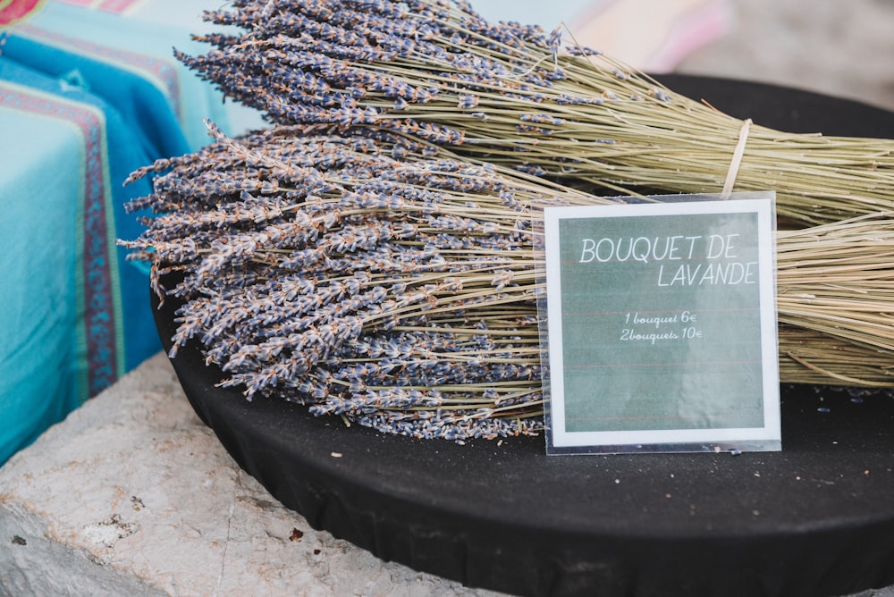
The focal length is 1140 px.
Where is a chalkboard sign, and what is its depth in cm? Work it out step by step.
Pixel: (662, 325)
Edge pixels: (649, 450), (678, 198)
Size in the image = sqrt((678 - 649)^2 + (450 - 198)^2) = 254 px
Physical size ≈ 12.3 cm
Distance = focal length * physical size / size in the image = 1140 * 12.3 / 254 = 55.2 cm
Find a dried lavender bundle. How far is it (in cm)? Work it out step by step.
Pixel: (355, 278)
Edge pixels: (140, 199), (537, 346)
Size in the image = sqrt((537 - 140)^2 + (346 - 199)^2) = 423 px
Physical size ≈ 20.8 cm
Distance = focal length * physical size / size in the image = 1140 * 20.8 / 423 = 56.1 cm
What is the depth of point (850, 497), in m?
0.51
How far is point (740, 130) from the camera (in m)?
0.62
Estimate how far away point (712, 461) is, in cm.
54.5
